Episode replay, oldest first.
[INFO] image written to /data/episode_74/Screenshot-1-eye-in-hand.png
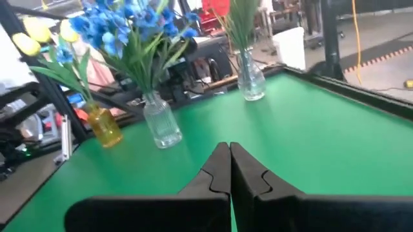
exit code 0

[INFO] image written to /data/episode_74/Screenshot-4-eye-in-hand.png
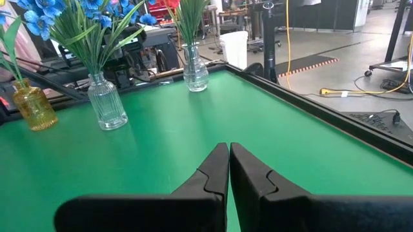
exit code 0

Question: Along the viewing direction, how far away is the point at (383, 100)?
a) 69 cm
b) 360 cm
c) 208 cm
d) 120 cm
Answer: c) 208 cm

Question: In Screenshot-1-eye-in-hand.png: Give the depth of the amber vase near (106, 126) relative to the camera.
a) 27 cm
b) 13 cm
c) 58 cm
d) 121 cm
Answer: c) 58 cm

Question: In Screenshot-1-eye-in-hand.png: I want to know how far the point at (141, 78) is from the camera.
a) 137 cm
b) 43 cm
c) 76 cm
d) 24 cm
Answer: b) 43 cm

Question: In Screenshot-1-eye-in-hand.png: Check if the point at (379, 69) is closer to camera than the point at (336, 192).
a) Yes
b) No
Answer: b) No

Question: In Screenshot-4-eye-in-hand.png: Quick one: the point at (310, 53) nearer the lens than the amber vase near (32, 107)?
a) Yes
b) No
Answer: b) No

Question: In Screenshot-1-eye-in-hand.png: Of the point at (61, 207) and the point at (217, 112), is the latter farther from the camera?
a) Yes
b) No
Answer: a) Yes

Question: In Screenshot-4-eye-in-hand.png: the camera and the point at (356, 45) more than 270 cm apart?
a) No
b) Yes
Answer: b) Yes

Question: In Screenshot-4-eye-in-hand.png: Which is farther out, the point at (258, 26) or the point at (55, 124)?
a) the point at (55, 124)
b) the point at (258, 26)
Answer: b) the point at (258, 26)

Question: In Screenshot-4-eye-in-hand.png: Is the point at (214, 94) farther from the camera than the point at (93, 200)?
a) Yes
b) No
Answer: a) Yes

